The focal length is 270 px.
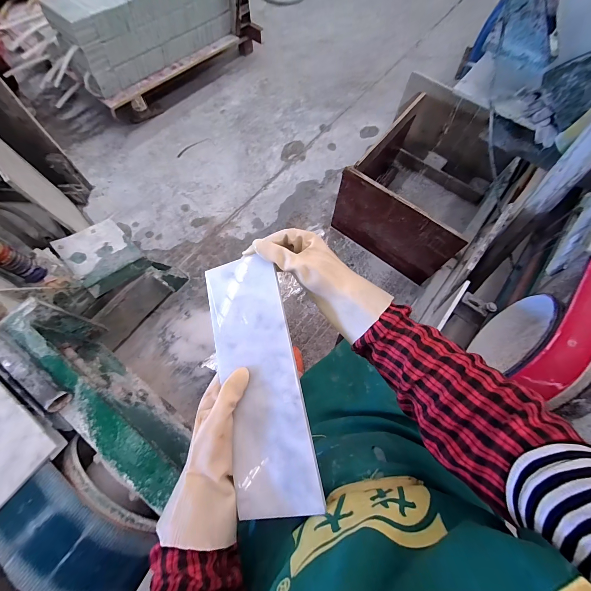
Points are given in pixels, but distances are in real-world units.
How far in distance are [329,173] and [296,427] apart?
1.604 meters

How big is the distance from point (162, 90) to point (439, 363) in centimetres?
222.6

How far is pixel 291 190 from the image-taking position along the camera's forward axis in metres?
1.539

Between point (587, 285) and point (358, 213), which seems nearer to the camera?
point (587, 285)

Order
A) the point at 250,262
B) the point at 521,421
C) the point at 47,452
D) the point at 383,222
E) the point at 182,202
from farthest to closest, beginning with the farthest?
the point at 182,202 > the point at 383,222 > the point at 47,452 > the point at 250,262 > the point at 521,421

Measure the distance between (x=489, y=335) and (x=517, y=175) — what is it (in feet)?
3.494

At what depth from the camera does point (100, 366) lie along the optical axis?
650mm

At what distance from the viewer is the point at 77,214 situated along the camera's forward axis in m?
1.365

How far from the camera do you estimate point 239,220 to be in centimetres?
147.6

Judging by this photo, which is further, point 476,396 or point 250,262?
point 250,262

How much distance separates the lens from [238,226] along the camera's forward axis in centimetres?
146.5

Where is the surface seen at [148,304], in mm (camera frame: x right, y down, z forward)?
(-654, 41, 1188)

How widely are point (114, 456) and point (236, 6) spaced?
2.481 m

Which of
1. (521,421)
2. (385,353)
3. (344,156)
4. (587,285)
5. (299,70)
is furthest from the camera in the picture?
(299,70)

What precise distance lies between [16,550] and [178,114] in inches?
84.90

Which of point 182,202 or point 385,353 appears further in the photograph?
point 182,202

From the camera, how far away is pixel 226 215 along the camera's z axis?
1.487 m

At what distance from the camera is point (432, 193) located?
5.168 ft

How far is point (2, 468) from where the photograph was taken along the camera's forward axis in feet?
1.338

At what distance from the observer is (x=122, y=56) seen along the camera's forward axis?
1.445 meters

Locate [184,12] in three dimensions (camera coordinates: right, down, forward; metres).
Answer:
(-0.651, -1.654, 1.557)

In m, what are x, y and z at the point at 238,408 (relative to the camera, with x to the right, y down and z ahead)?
(-0.070, 0.138, 0.325)

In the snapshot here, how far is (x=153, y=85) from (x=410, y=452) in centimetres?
219.1
